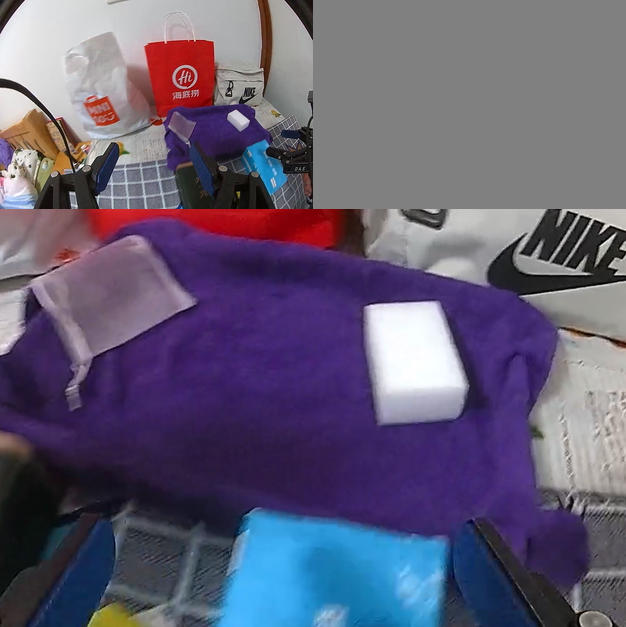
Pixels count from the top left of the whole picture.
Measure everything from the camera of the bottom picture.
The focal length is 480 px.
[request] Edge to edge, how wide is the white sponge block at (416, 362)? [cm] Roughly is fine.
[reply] 6
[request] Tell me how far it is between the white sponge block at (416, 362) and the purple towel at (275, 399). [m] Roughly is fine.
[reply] 0.09
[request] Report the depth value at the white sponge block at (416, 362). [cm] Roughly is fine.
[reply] 28
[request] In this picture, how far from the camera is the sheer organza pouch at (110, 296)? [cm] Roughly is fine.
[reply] 34
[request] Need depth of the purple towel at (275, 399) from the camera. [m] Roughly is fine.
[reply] 0.30
